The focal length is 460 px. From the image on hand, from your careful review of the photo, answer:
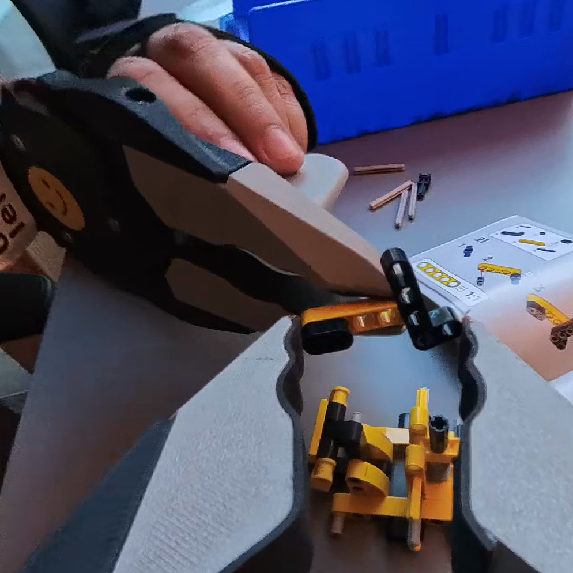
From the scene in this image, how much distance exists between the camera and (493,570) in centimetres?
5.8

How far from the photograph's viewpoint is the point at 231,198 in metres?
0.152

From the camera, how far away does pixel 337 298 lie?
0.532 ft

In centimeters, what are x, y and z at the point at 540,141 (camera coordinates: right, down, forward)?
(20.5, -11.2, 35.6)

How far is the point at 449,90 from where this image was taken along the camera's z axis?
0.396 meters

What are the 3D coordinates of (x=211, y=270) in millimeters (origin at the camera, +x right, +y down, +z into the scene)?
(-24, -3, 184)

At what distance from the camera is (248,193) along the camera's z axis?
0.491 feet

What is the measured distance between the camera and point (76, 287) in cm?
34.7

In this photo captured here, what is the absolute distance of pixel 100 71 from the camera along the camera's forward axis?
211mm

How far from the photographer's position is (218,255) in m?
0.187

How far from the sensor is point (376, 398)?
0.219 meters
